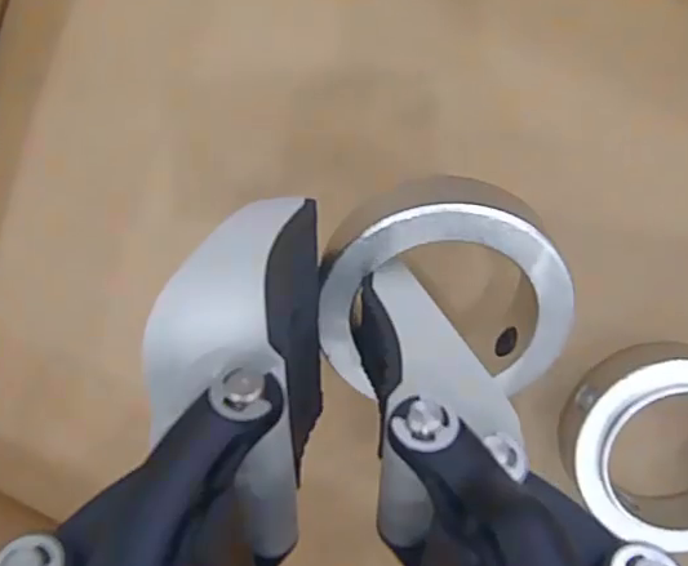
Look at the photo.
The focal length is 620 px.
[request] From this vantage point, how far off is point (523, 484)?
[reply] Looks like 0.083 m.
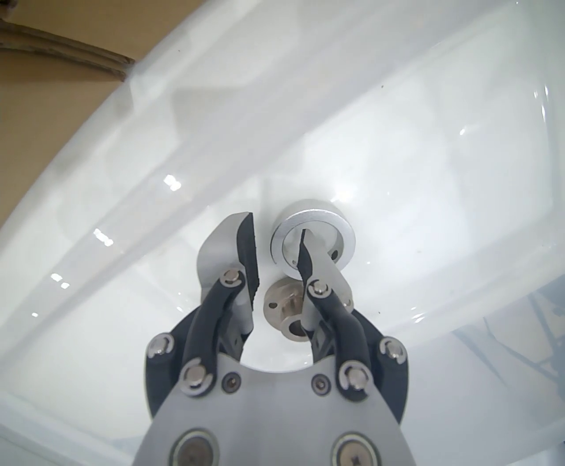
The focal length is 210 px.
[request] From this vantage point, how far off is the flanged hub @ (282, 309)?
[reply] Looks like 0.145 m.
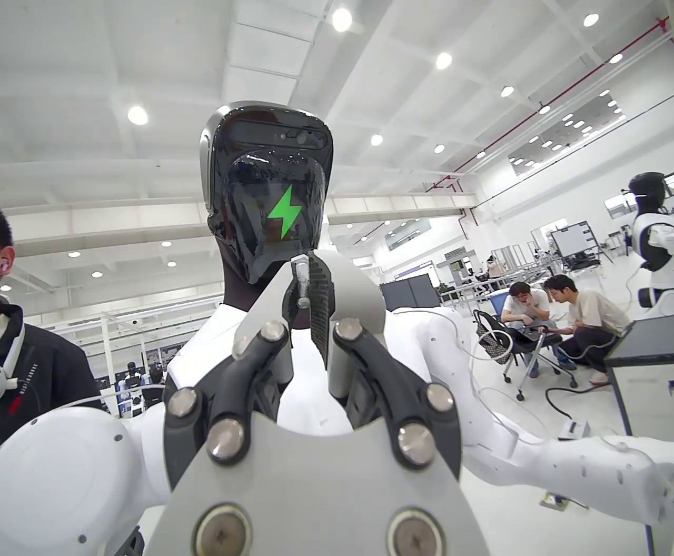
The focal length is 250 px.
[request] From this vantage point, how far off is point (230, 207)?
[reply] Looks like 0.296 m.
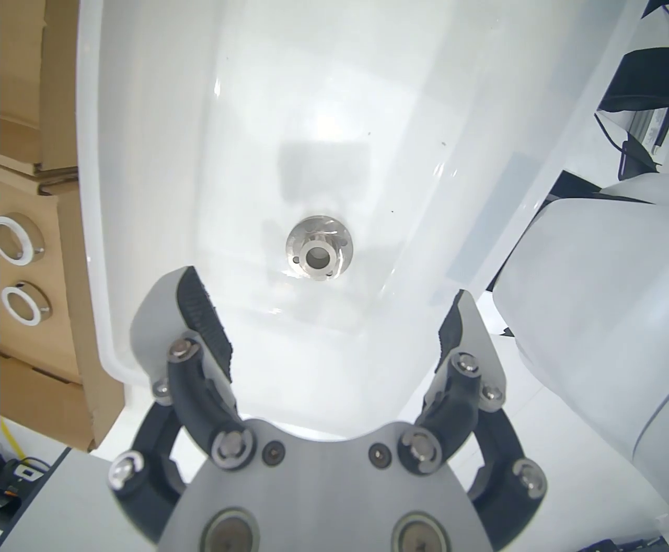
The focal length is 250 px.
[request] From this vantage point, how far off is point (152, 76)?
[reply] Looks like 0.163 m.
